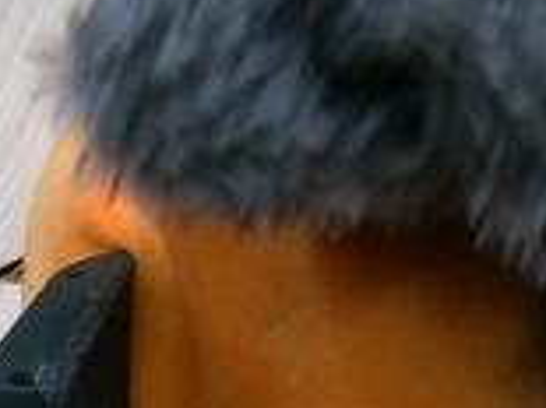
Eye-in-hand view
How much distance separates the camera from the point at (x=290, y=318)?
=> Depth: 82 mm.
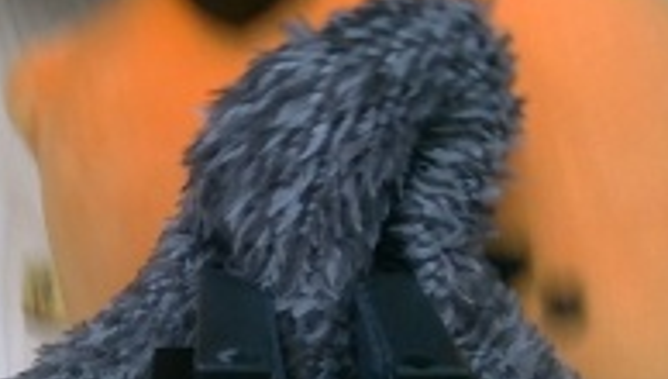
How much distance separates the camera from the grey fuzzy cloth at (x=356, y=132)?
=> Depth: 94 mm.
